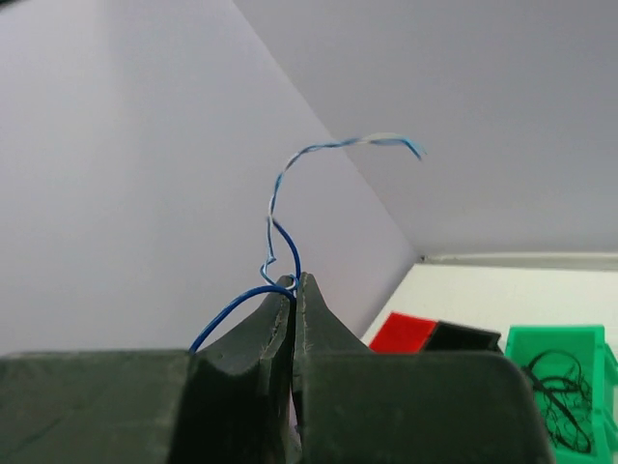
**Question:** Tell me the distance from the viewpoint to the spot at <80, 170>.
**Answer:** 655 mm.

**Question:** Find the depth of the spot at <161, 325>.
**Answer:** 701 mm.

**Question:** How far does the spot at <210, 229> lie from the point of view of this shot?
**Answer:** 754 mm.

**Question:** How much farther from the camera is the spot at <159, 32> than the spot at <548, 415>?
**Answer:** 224 mm.

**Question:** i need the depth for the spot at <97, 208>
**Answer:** 661 mm.

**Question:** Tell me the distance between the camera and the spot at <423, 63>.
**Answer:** 618 mm.

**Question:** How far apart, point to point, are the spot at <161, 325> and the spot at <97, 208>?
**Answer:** 238 mm.

